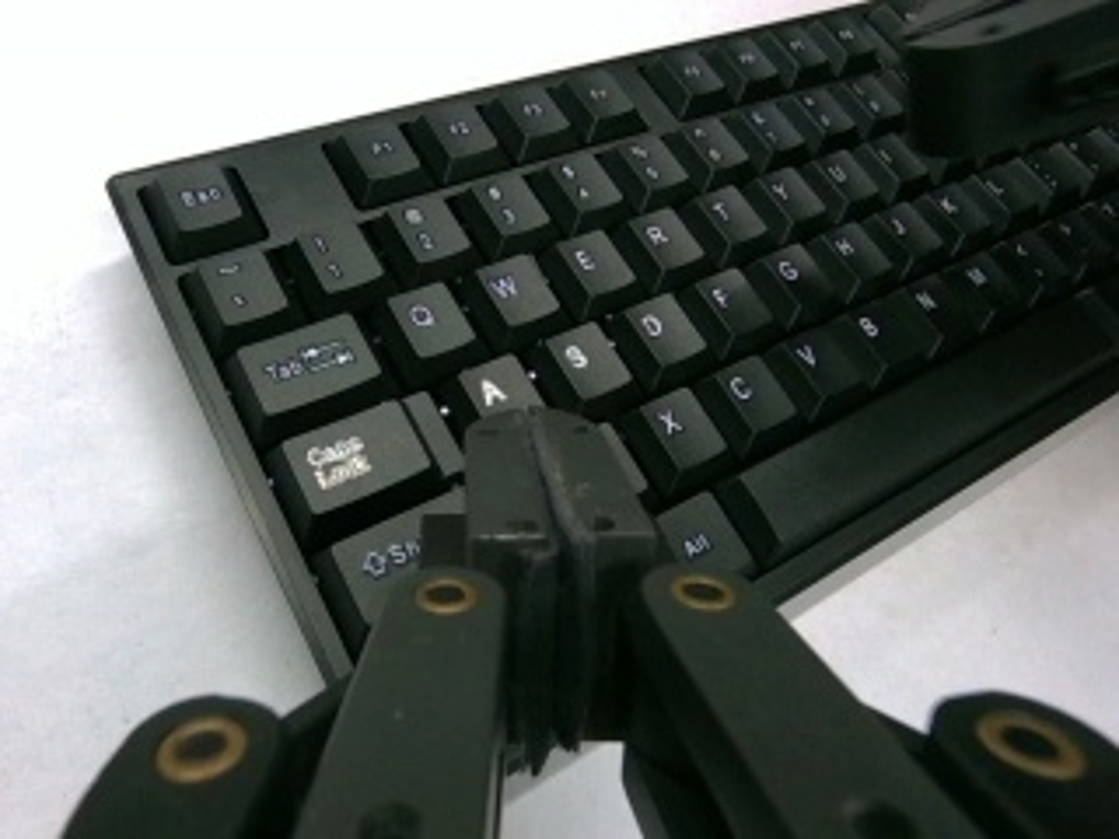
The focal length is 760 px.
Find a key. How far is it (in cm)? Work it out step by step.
Pixel: (302, 375)
Opposite edges: (235, 404), (368, 351)
Apparent size = √((368 − 235)² + (404 − 351)²) = 143 px
True size ≈ 2.5 cm
Depth = focal length × true size / apparent size = 760 × 2.5 / 143 = 13.3 cm
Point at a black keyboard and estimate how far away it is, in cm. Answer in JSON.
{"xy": [648, 239], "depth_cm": 16.0}
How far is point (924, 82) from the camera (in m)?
0.130
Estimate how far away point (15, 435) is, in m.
0.138
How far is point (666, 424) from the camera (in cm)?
14.0
